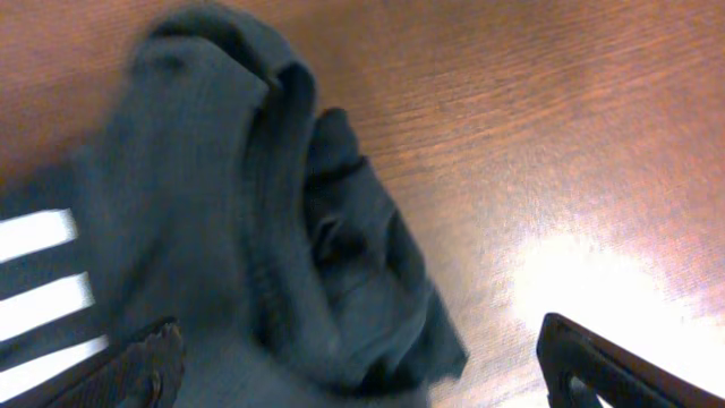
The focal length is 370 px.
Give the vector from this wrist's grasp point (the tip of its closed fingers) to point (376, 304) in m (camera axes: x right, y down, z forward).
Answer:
(0.007, 0.014, 0.083)

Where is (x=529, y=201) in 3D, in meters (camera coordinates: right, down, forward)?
(0.100, -0.002, 0.222)

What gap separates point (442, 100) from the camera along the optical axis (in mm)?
210

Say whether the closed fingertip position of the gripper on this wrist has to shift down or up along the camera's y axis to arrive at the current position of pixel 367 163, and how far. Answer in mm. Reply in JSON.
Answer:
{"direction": "up", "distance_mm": 55}

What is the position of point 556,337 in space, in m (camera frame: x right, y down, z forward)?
(0.046, 0.031, 0.087)

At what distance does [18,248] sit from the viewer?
0.17 metres

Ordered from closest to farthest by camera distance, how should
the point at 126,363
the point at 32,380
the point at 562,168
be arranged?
the point at 126,363
the point at 32,380
the point at 562,168

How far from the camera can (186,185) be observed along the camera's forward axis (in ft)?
0.55

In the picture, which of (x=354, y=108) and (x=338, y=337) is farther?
(x=354, y=108)

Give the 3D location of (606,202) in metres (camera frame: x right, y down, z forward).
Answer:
(0.155, -0.002, 0.233)

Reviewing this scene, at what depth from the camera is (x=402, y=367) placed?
0.19m

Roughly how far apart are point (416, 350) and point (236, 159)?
0.13 metres

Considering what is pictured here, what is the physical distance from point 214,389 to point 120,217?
0.296ft

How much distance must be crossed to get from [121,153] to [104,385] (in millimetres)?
134

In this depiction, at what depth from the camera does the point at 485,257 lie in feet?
0.71

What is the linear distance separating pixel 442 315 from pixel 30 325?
20.0 cm

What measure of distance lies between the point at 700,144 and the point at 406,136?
209mm

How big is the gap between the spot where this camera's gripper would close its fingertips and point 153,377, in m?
0.05

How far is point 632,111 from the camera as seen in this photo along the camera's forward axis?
9.29 inches

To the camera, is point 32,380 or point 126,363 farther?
point 32,380

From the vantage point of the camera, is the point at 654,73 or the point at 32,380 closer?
the point at 32,380

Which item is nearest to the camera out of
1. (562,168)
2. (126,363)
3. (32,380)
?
(126,363)

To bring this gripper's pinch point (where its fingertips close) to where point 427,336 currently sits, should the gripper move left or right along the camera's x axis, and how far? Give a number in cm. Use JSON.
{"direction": "right", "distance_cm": 3.5}

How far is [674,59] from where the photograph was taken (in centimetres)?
24.2

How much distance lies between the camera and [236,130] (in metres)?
0.17

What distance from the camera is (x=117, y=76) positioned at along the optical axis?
0.580 feet

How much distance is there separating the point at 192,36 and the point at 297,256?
0.386 ft
